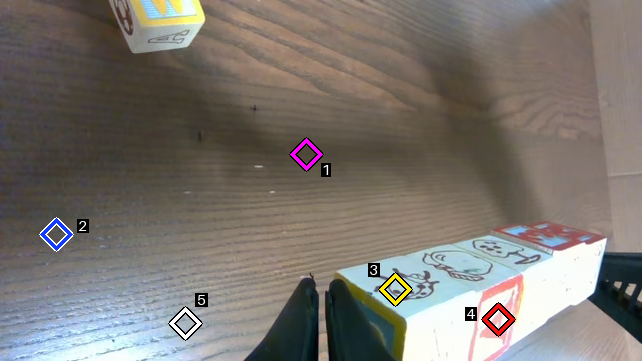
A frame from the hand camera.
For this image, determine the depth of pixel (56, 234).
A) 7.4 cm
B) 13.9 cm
B
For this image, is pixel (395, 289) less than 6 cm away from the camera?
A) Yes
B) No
B
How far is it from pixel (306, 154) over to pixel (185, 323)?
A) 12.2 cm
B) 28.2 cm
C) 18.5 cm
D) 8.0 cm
A
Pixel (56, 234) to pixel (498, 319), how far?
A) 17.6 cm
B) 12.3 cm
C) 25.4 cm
A
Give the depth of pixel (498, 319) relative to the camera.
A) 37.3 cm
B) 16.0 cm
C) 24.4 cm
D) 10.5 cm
D
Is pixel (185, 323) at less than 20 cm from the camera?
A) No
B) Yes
B
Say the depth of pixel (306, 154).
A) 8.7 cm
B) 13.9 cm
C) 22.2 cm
C
